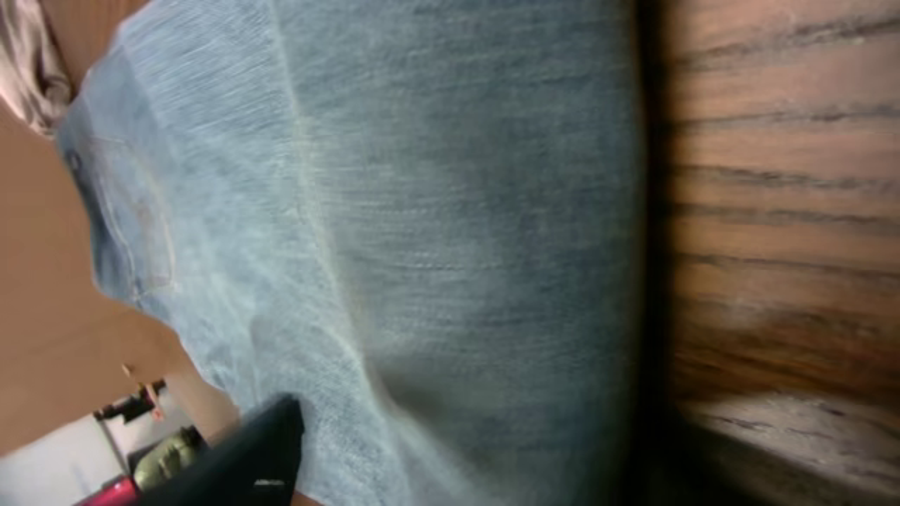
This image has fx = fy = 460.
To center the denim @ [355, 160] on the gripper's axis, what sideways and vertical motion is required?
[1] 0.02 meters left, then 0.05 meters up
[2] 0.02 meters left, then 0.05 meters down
1

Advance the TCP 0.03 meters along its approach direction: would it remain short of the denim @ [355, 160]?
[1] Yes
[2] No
2

